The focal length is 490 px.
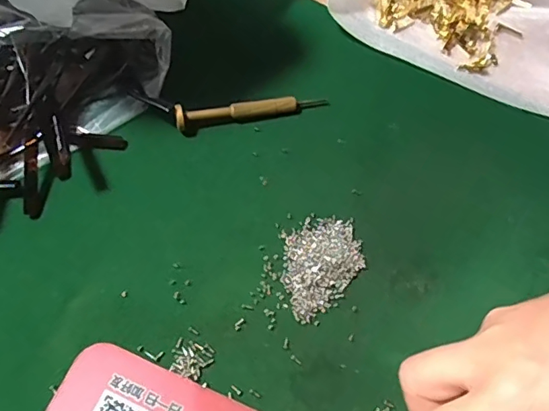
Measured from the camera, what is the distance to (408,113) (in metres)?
0.315

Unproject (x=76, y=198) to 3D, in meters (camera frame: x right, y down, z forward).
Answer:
(-0.112, -0.004, 0.279)

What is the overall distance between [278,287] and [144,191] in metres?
0.094

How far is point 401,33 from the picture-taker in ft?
1.114

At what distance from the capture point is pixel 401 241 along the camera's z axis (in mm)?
281

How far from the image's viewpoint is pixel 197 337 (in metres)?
0.254

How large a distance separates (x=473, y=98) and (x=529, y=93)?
0.118 ft

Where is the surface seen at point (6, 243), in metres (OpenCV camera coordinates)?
(-0.146, 0.021, 0.268)

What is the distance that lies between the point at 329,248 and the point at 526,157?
0.142 m

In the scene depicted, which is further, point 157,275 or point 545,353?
point 157,275

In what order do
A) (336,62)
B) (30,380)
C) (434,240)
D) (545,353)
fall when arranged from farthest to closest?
(336,62), (434,240), (30,380), (545,353)

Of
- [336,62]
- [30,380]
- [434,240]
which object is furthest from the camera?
[336,62]

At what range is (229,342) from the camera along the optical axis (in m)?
0.254

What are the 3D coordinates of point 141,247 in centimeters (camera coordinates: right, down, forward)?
(-7.3, 2.3, 26.9)

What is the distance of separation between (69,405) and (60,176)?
4.88 inches

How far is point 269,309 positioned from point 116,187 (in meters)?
0.112

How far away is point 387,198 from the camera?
0.291 m

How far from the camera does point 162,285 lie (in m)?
0.263

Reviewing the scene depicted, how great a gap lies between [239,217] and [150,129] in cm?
8.0

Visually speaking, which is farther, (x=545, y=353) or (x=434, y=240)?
(x=434, y=240)

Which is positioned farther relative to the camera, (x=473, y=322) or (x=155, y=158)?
(x=155, y=158)

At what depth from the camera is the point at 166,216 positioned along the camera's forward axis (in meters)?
0.277

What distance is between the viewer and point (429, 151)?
307 millimetres
